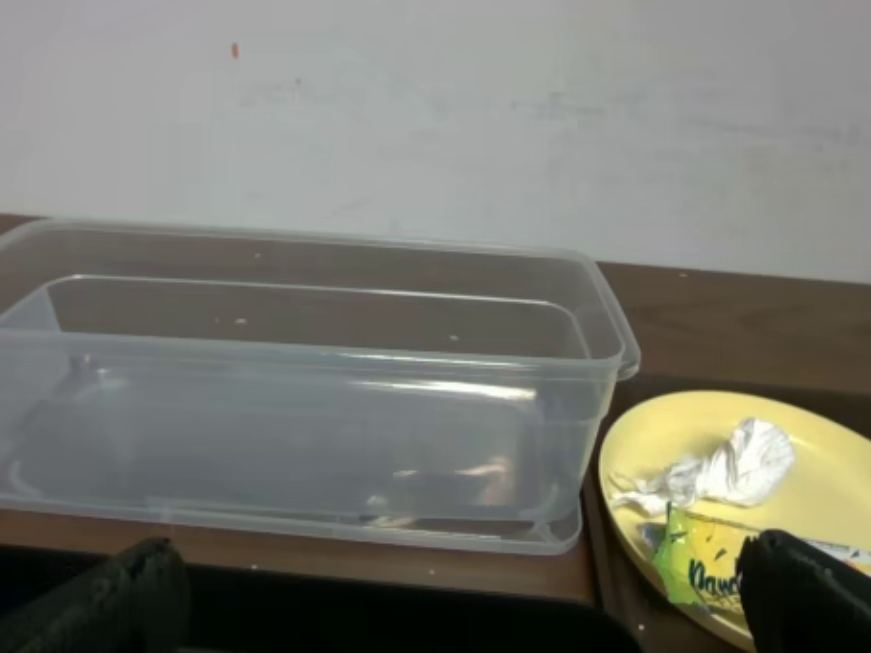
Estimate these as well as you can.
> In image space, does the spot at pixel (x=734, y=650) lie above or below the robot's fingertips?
below
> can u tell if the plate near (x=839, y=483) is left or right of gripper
right
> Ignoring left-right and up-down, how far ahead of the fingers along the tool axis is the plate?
21.3 cm
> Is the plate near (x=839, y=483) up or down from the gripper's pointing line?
down
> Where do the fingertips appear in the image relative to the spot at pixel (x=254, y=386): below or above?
below
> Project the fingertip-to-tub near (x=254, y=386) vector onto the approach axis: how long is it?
15.9 cm
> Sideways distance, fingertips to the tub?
8.7 cm to the left
